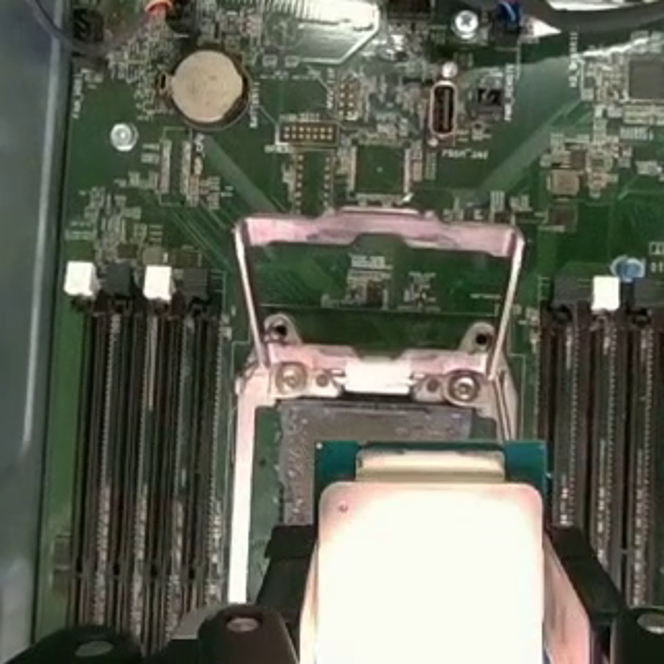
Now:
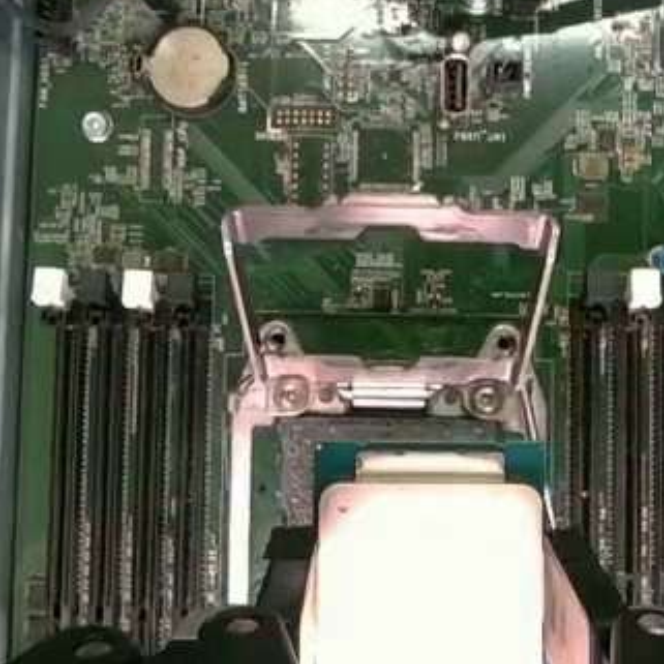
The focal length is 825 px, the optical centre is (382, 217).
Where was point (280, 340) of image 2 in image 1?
[282, 330]
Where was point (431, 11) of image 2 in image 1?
[424, 40]
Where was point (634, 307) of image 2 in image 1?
[595, 309]
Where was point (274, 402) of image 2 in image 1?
[275, 385]
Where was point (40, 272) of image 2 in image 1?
[71, 265]
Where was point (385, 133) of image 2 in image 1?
[380, 149]
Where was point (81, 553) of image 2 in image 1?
[101, 515]
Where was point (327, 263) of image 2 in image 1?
[326, 264]
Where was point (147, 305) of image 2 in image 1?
[165, 296]
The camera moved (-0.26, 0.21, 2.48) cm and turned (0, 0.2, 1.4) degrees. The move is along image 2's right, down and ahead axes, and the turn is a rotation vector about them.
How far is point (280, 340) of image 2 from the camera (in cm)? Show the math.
Match in image 1: (282, 330)
Lens distortion: small
With the camera's turn undone = (282, 330) rotated by (0, -0.2, -1.4) degrees = (282, 332)
Disparity in y = 332 − 340 = -8 px, too small to triangulate
Estimated depth ≈ 20.1 cm
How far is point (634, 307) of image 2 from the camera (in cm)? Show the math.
Match in image 1: (595, 309)
Lens distortion: small
With the camera's turn undone = (595, 309) rotated by (0, -0.2, -1.4) degrees = (594, 304)
Disparity in x = 594 − 634 = -40 px
Pixels from centre = 594 − 382 = 212 px
Depth = (focal length × move right − pixels from centre × move ahead) / disparity = (825 × (-0.26) − 212 × 2.48) / (-40) = (-214.5 − 525.76) / (-40) = -740.26 / (-40) = 18.5 cm
